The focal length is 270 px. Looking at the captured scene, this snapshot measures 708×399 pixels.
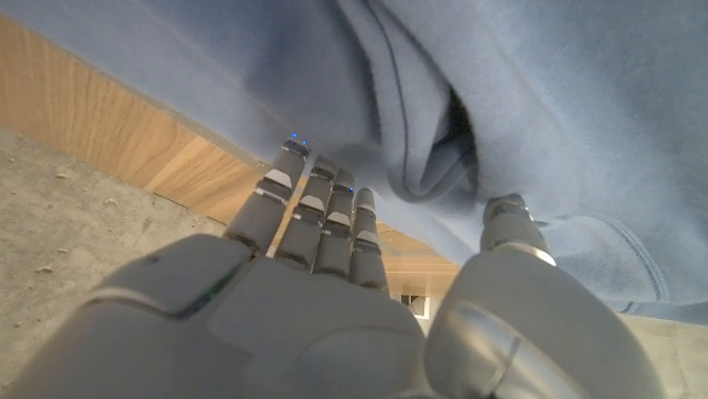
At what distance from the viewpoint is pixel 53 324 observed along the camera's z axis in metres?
0.276

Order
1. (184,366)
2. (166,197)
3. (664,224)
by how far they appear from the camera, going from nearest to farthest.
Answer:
(184,366) → (664,224) → (166,197)

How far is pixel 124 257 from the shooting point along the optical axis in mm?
324

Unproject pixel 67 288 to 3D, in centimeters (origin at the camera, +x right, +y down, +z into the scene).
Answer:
(-31.0, 8.9, 28.7)

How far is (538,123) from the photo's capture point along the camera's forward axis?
10.4cm

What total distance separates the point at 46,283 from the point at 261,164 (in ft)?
0.884

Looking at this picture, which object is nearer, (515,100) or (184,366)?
(184,366)

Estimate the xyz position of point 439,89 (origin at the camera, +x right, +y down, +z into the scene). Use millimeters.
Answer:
(30, -35, 96)

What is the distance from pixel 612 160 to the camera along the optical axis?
129mm

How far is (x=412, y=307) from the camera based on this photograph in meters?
0.586

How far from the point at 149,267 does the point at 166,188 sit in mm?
321

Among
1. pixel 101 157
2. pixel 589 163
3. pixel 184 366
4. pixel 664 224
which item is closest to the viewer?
pixel 184 366

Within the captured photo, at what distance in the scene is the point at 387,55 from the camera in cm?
9.2

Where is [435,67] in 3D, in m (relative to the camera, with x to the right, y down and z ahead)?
(0.027, -0.041, 0.092)

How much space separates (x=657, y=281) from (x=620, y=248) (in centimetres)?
4.0

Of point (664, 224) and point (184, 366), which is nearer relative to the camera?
point (184, 366)

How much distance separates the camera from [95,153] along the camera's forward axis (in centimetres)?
27.9

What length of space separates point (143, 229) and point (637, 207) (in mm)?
467

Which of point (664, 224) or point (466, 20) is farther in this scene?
point (664, 224)

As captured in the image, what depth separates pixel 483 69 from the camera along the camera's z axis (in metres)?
0.089

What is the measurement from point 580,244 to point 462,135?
0.151m

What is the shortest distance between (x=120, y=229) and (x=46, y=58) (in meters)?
0.214

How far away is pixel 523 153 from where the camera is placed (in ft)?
0.351
